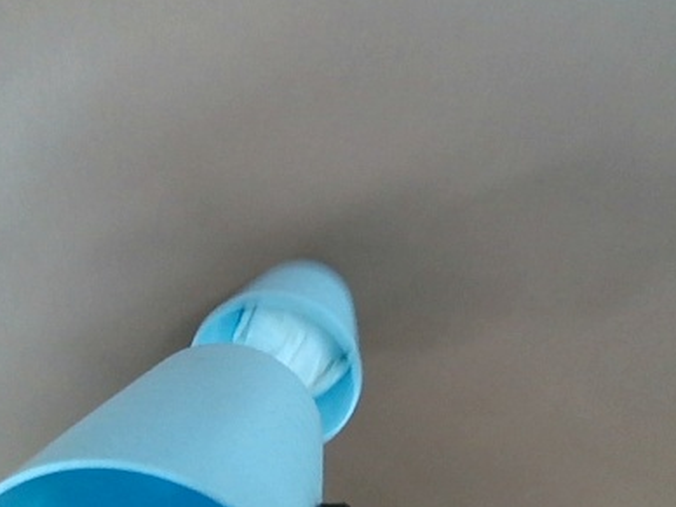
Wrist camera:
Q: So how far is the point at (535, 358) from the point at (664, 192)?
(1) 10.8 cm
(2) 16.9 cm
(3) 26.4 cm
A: (1) 10.8 cm
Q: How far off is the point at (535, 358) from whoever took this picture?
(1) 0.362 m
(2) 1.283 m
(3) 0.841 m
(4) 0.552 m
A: (1) 0.362 m
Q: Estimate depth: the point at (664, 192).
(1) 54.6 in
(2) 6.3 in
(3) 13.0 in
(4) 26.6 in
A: (3) 13.0 in
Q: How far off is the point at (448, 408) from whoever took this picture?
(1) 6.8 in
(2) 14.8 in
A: (2) 14.8 in
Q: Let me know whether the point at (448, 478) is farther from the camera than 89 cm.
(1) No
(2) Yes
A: (1) No
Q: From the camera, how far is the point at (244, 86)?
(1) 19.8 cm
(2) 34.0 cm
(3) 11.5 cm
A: (2) 34.0 cm
